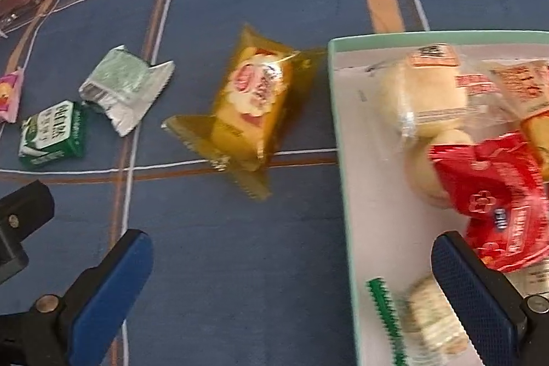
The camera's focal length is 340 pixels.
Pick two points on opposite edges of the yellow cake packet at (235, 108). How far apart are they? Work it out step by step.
Physical size ≈ 9.0 cm
Edge pixels: (213, 166), (263, 37)
Size in pixels = √((263 - 213)² + (166 - 37)²) = 138 px
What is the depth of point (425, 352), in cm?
13.6
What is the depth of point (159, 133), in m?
0.243
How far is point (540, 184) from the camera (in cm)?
13.4
